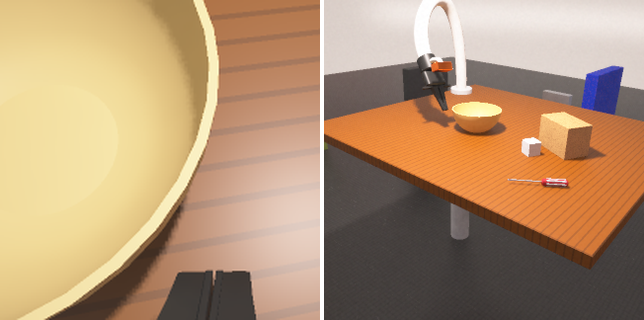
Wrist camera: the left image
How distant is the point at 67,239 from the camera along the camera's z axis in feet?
0.566

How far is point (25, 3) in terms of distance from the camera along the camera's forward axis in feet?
0.630

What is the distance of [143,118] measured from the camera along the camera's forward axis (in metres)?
0.184

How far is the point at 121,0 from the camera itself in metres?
0.176

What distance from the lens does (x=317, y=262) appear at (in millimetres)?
159

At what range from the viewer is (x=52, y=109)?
19.7cm
